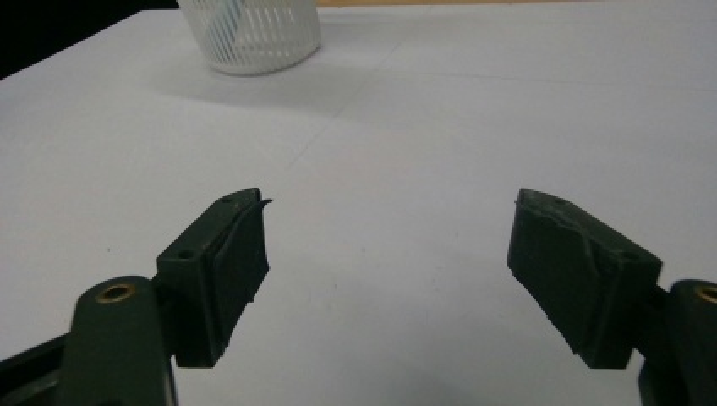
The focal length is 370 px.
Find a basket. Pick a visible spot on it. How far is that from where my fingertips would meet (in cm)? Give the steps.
Where the fingertips would meet: at (386, 224), depth ~ 11.2 cm
Basket: at (251, 32), depth ~ 31.1 cm
Ahead = object depth - fingertip depth = 31.1 - 11.2 = 19.9 cm
Right of the fingertips ~ -9.9 cm
Down from the fingertips ~ -15.1 cm
Total distance = sqrt(ahead**2 + right**2 + down**2) = sqrt(19.9**2 + (-9.9)**2 + (-15.1)**2) = 26.9 cm
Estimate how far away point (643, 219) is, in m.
0.166
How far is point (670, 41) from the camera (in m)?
0.263
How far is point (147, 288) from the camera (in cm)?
6.5
